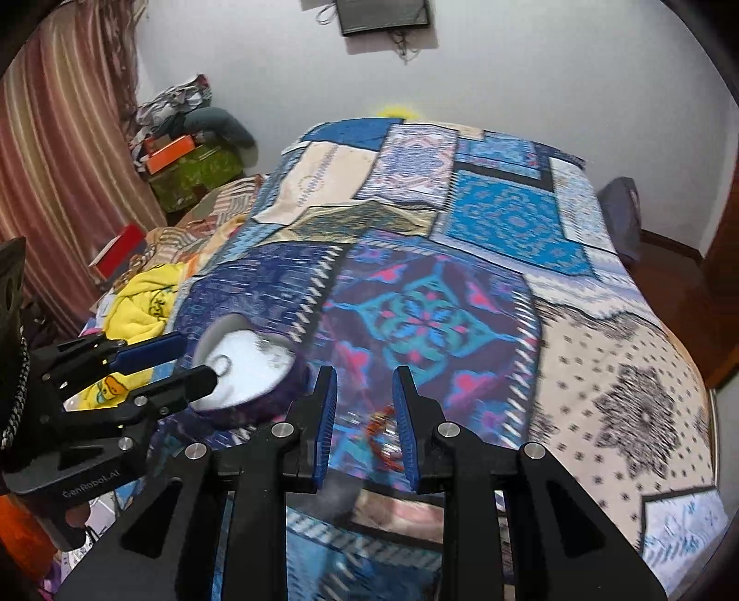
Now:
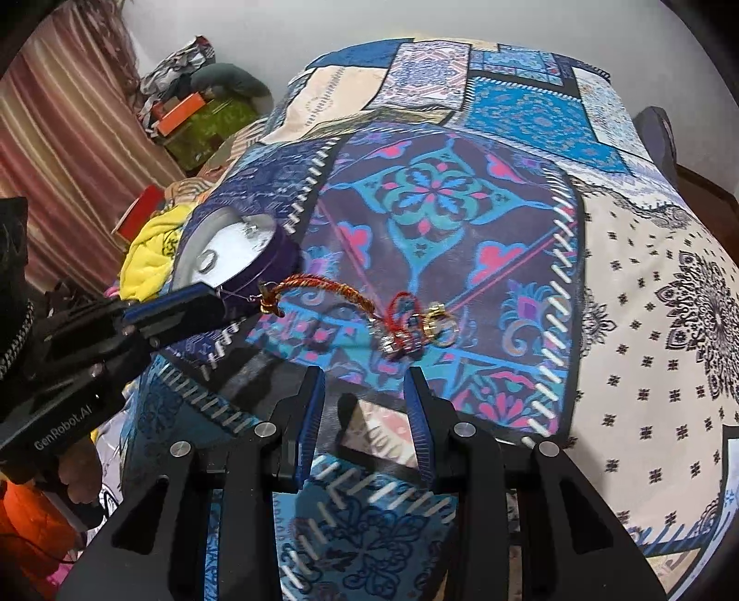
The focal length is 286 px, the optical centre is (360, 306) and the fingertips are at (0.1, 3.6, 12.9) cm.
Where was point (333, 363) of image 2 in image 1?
[340, 462]
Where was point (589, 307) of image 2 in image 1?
[537, 416]
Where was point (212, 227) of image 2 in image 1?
[223, 330]
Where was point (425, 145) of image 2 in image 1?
[418, 269]
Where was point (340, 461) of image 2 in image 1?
[352, 533]
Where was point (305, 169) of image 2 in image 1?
[309, 278]
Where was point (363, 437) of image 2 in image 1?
[368, 516]
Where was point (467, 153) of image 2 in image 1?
[452, 279]
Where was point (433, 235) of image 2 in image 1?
[422, 364]
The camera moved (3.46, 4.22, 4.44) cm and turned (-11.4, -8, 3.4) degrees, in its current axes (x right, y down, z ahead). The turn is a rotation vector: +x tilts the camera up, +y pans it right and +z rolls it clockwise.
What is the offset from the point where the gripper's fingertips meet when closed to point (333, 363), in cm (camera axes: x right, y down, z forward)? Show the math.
Match in image 1: (340, 462)
Lens distortion: large, but it has little effect on this depth
With the camera's turn undone = (340, 462) rotated by (11.4, 8, -3.4) degrees = (387, 394)
Shift in x = 387 - 333 = 54 px
Pixels from centre = 387 - 360 = 27 px
Depth = (focal length · move right - pixels from centre · move ahead) / shift = (286 · 3.46 - 27 · 4.44) / 54 = (989.56 - 119.88) / 54 = 869.68 / 54 = 16.1 cm
Right of the camera = (x - centre x) · depth / focal length = (333 - 360) · 16.1 / 286 = -1.5 cm
Down from the camera = (y - centre y) · depth / focal length = (363 - 306) · 16.1 / 286 = 3.2 cm
From the fingertips = (right, down, depth) - fingertips = (-1.5, 3.2, 16.1) - (0.1, 3.6, 12.9) = (-1.6, -0.4, 3.2) cm
Between the fingers? no
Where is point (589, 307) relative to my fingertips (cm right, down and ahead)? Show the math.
Match in image 1: (537, 416)
Lens distortion: too large to triangulate
Depth ≈ 12.6 cm
Right of the camera ≈ 13.2 cm
Down from the camera ≈ 0.1 cm
From the fingertips = (right, down, depth) - fingertips = (13.2, 0.1, 12.6) - (0.1, 3.6, 12.9) = (13.1, -3.5, -0.3) cm
Between the fingers? no
